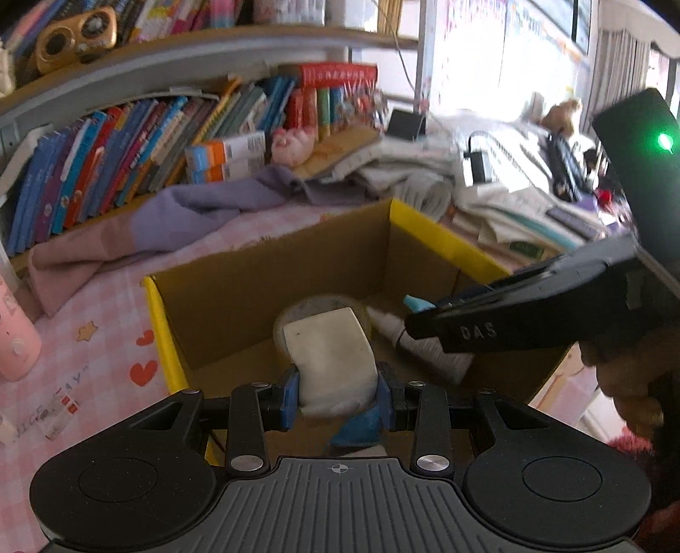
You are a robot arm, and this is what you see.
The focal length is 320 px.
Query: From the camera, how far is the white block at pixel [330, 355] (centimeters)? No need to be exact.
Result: about 14 cm
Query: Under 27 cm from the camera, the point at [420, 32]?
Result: no
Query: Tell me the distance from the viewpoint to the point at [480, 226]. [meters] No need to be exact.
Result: about 0.49 m
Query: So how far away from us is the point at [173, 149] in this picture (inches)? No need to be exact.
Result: about 20 in
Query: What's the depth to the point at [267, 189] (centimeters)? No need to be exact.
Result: about 54 cm
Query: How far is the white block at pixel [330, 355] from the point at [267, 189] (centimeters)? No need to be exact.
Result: about 48 cm
